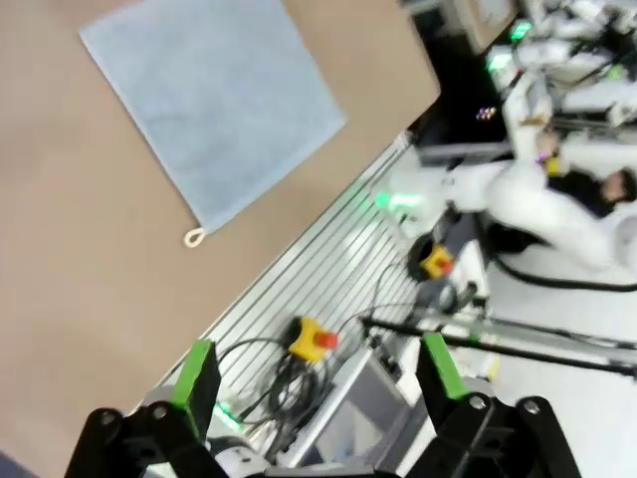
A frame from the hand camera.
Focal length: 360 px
the spot at pixel (98, 28)/the spot at pixel (596, 313) closer to camera = the spot at pixel (98, 28)
the spot at pixel (400, 151) compared to the spot at pixel (178, 129), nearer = the spot at pixel (178, 129)
measured distance the spot at pixel (235, 155) to the spot at pixel (390, 119) = 394 millimetres
depth to the spot at pixel (235, 155) = 505 millimetres
range the spot at pixel (178, 129) to the spot at pixel (400, 151) = 707 millimetres
distance between the spot at pixel (596, 313) and the spot at pixel (98, 28) = 3010 millimetres
measured depth of the spot at pixel (149, 435) = 90 millimetres
